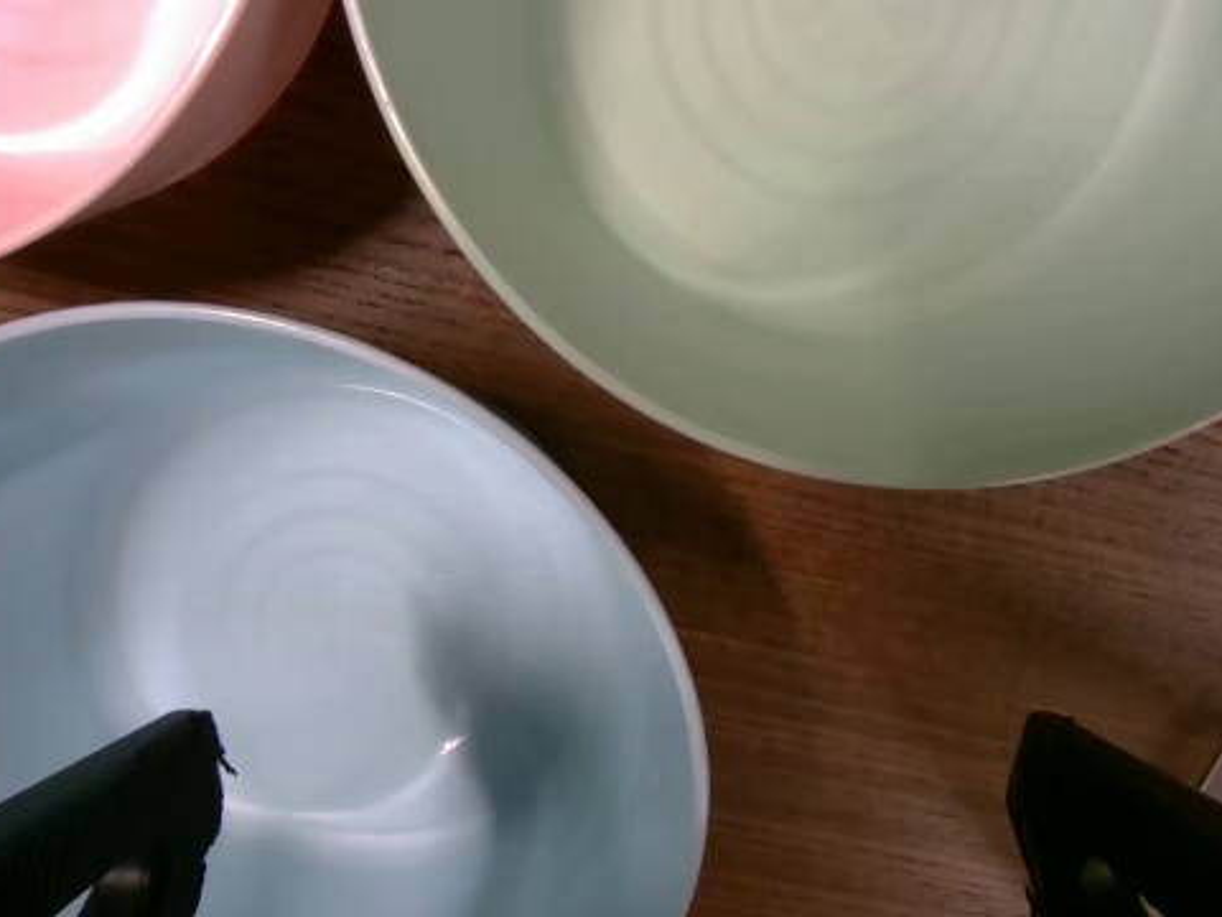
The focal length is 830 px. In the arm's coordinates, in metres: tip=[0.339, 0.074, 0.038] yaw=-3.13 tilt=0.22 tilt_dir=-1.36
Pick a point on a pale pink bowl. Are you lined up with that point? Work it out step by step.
Pale pink bowl: at (3, 113)
Where the gripper would land: (620, 669)
Error right in the image ≈ -0.097 m
Error up in the image ≈ 0.077 m
Image right, in the arm's axes = (cos(yaw), sin(yaw)) = (cos(-3.13), sin(-3.13)) = (-1.000, -0.012)
Image up, in the arm's axes = (-sin(yaw), cos(yaw)) = (0.012, -1.000)
Move = error right × image right + error up × image up = -0.097 × (-1.000, -0.012) + 0.077 × (0.012, -1.000) = (0.098, -0.076) m
Target = tip + move = (0.339, 0.074) + (0.098, -0.076) = (0.437, -0.002) m
Distance to move = √(0.098² + (-0.076)²) = 0.124 m
Lined up (within 0.02 m)? 0.124 ≥ 0.02, so no
